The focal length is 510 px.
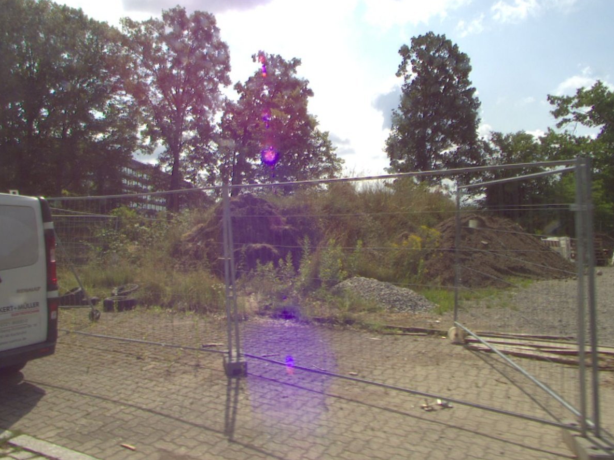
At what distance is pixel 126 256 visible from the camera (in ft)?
43.2

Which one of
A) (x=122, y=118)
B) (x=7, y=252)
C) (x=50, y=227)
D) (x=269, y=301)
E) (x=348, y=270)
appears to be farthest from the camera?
(x=122, y=118)

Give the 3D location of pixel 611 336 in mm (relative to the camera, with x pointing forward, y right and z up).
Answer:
(7579, 4321, -1464)

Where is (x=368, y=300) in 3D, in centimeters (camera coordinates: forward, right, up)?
(944, 112, -124)

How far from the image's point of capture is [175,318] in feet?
28.7

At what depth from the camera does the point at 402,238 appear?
1466 centimetres

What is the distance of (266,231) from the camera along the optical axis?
12813mm

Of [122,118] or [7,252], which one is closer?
[7,252]

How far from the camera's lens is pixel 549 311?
9968 mm

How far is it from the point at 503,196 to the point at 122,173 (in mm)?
39782

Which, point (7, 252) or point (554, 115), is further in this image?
point (554, 115)

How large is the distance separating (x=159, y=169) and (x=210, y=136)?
899 centimetres

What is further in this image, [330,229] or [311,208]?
[311,208]

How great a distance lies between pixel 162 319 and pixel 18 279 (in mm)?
4025

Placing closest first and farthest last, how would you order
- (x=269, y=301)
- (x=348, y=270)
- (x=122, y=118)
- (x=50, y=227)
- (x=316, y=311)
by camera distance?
(x=50, y=227)
(x=316, y=311)
(x=269, y=301)
(x=348, y=270)
(x=122, y=118)

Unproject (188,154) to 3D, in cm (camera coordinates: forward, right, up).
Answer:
(5862, -1390, 854)

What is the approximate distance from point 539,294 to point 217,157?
4795cm

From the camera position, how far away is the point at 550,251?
18.8 m

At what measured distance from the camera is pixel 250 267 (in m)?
11.8

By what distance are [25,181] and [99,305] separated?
52.2 meters

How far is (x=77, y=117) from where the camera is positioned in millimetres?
53741

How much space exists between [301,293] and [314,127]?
4426 cm

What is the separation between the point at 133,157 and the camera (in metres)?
58.5
